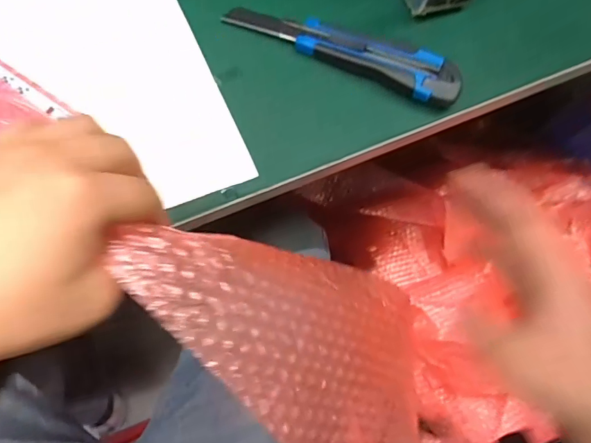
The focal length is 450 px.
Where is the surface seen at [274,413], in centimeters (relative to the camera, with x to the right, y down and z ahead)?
(-1.2, 9.8, 22.6)

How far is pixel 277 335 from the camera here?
24.1 centimetres

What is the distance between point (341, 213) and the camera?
882 mm

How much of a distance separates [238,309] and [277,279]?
0.129ft

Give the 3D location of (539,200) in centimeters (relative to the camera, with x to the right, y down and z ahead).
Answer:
(45.1, -3.9, 91.9)

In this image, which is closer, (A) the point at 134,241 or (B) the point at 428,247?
(A) the point at 134,241

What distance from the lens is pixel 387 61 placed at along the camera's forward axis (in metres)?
0.401

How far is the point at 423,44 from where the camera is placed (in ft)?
2.063

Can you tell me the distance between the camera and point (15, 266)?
0.166 meters

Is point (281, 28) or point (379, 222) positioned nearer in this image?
point (281, 28)

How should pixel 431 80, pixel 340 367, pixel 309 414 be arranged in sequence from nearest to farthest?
pixel 309 414, pixel 340 367, pixel 431 80

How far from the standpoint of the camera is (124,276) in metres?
0.196

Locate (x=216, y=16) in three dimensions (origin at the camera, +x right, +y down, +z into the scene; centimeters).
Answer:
(-7.6, -19.1, 41.9)

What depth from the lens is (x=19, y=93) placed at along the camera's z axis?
36.6cm

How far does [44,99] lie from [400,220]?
62.9 cm

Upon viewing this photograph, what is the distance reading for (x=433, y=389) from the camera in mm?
769

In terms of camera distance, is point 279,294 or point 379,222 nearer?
point 279,294

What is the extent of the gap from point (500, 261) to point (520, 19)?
20.49 inches

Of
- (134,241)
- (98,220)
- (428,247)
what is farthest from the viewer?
(428,247)

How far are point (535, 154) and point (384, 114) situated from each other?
2.100 ft

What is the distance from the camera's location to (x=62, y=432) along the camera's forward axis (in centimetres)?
45.8

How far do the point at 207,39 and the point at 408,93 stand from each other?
18.4 cm

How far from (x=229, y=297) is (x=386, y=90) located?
0.260 metres
